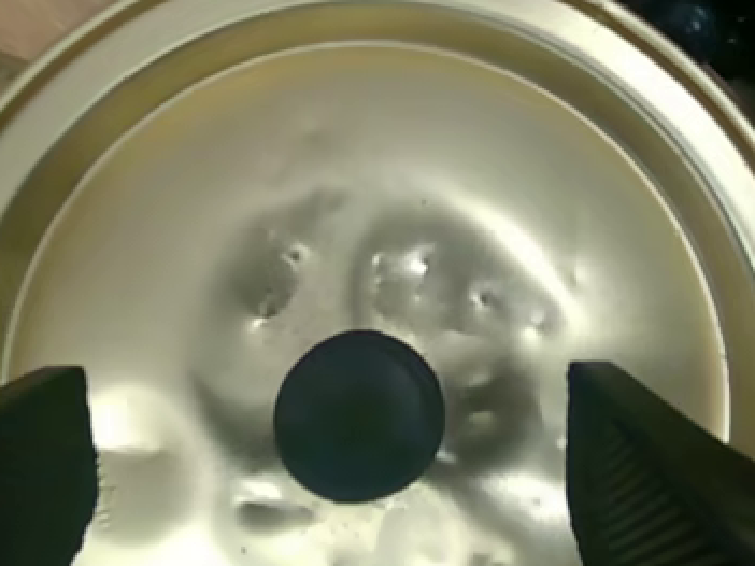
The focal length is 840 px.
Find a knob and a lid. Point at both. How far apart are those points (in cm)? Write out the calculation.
Knob: at (362, 416), depth ≈ 13.6 cm
Lid: at (469, 186), depth ≈ 15.1 cm
Offset in the image plane ≈ 4.2 cm
Depth offset = 15.1 − 13.6 = 1.5 cm
Straight-line distance = √(offset in the image plane² + depth offset²) = √(4.2² + 1.5²) = 4.5 cm
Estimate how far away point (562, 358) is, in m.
0.146
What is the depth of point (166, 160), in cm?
15.2
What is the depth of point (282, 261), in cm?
14.7
